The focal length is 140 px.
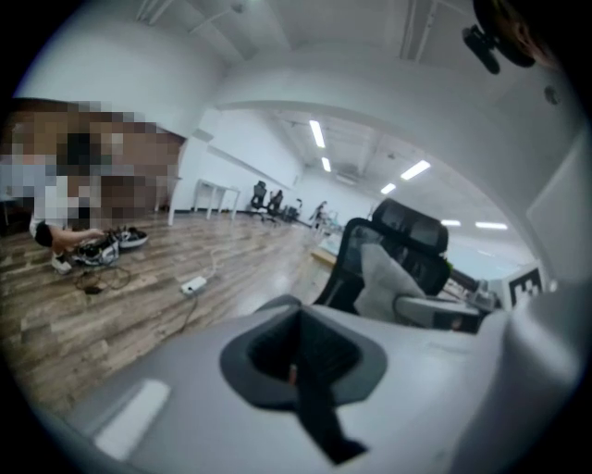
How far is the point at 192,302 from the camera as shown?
868 millimetres

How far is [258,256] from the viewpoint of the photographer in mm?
2004

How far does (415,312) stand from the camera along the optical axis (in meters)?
0.12

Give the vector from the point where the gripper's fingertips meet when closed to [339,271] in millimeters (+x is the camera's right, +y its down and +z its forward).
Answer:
(174, 94, 470)

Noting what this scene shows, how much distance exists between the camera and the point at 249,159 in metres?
3.33

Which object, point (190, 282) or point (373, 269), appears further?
point (190, 282)

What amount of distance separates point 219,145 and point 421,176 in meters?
5.52

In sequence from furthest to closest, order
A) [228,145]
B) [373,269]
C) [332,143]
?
[332,143]
[228,145]
[373,269]

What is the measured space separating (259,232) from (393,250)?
2.83 metres

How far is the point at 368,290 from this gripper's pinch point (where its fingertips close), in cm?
11.9

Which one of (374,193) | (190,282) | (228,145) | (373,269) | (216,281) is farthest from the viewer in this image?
(374,193)

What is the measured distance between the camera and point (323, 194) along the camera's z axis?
237.89 inches

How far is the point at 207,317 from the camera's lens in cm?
82.3

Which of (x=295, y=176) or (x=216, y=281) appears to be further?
(x=295, y=176)

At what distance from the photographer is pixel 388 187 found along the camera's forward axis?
4465 millimetres

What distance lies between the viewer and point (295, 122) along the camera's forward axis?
320.0 cm

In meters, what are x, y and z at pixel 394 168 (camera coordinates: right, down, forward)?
(3.267, -2.352, 3.820)

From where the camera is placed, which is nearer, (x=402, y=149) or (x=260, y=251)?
(x=260, y=251)

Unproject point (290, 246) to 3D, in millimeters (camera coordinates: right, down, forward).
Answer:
(-135, 191, 2983)

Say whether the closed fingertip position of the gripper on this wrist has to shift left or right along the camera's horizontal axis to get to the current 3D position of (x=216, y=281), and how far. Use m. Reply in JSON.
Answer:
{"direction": "left", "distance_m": 0.777}

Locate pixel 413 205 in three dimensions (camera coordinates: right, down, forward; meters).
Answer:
(4.595, -1.260, 4.460)

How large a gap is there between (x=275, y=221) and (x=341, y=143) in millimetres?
3349

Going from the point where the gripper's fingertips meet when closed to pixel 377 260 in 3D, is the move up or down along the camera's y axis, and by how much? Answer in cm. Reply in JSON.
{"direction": "up", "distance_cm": 2.1}

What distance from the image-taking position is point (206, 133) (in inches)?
72.83

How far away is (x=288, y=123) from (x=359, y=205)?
4103 mm

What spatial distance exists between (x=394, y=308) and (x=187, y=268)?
159.0 cm

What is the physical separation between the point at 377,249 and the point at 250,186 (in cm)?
435.0
